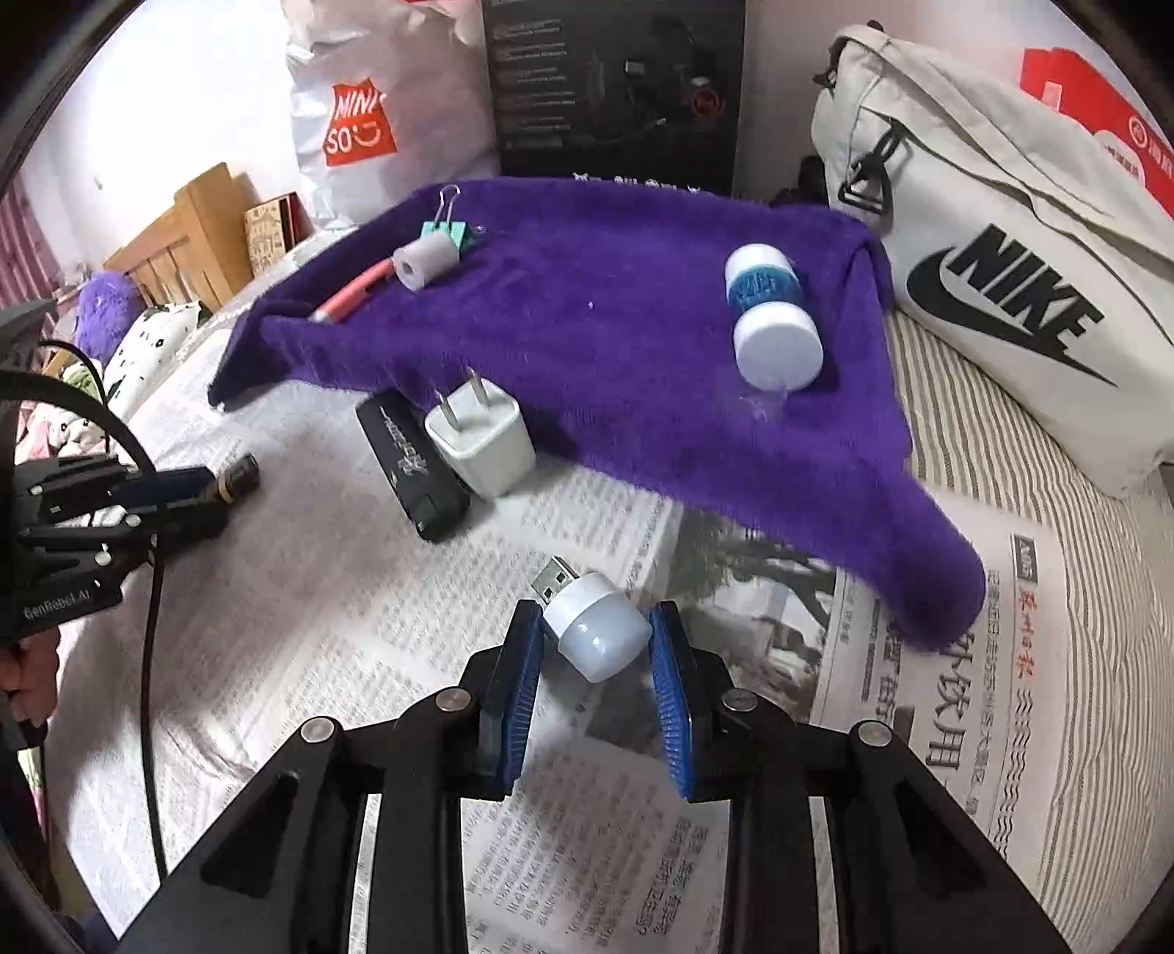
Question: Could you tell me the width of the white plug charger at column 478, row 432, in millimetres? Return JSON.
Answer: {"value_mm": 29}

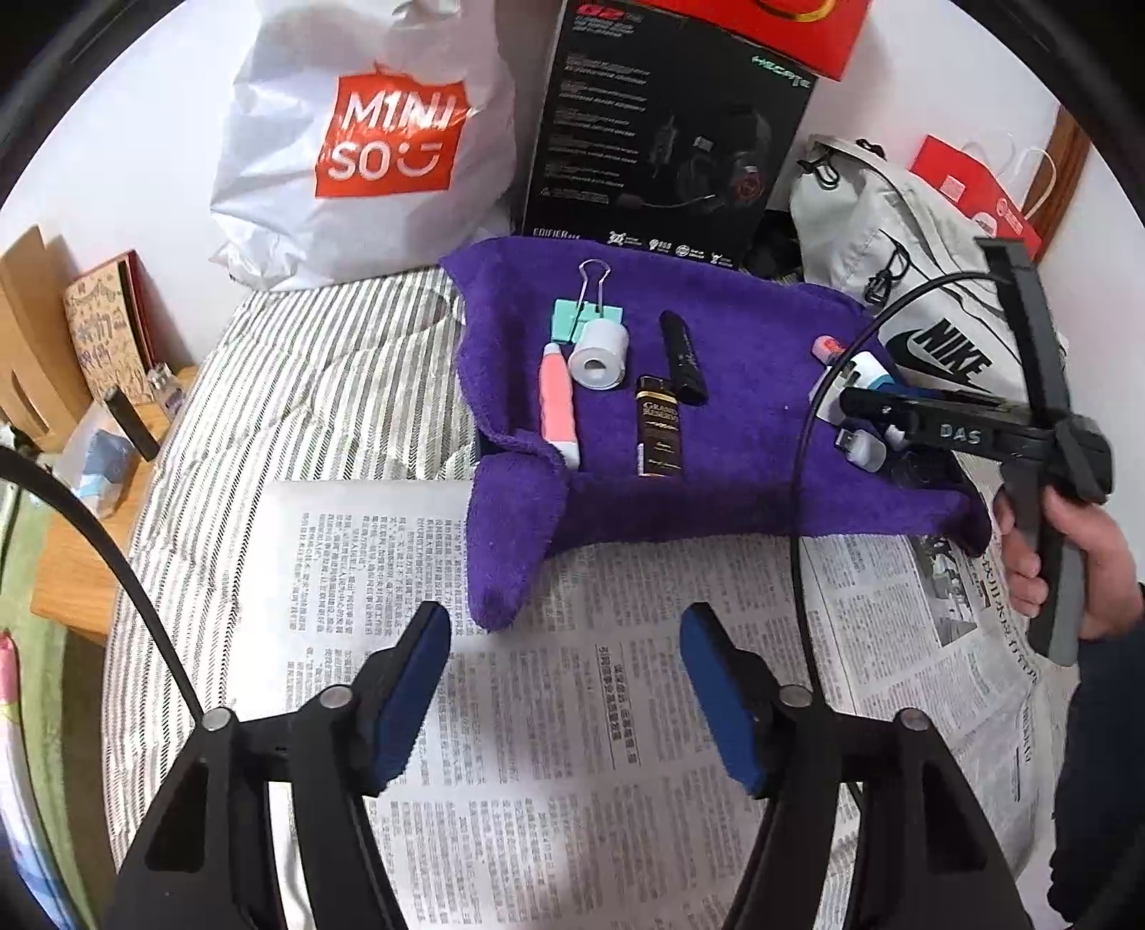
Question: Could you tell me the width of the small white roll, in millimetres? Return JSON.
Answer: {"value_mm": 27}

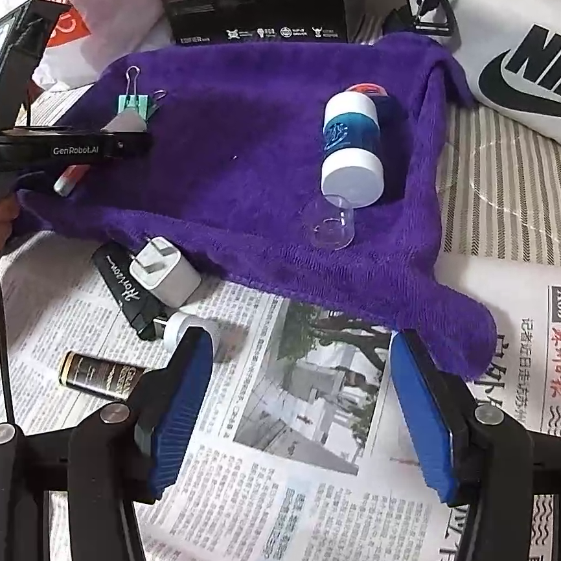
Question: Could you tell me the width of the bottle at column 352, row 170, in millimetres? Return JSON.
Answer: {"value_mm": 31}

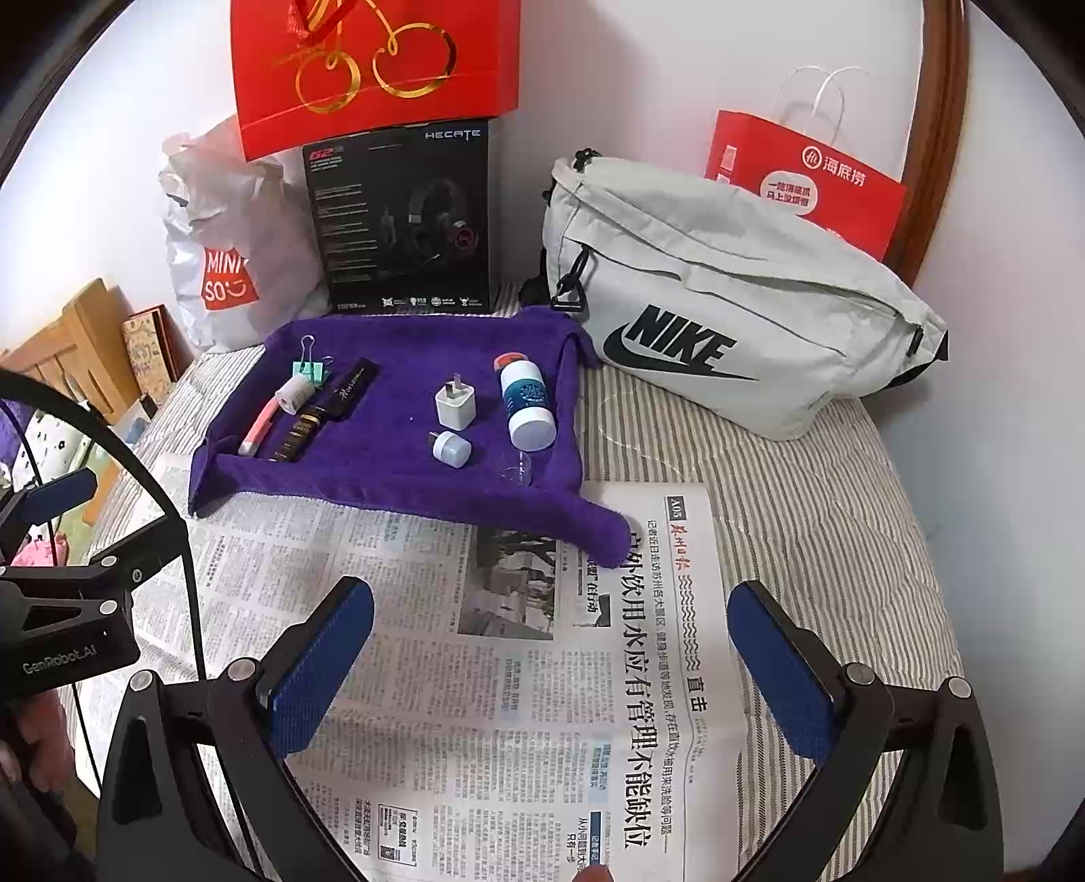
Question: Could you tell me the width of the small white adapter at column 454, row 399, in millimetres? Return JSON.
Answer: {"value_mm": 38}

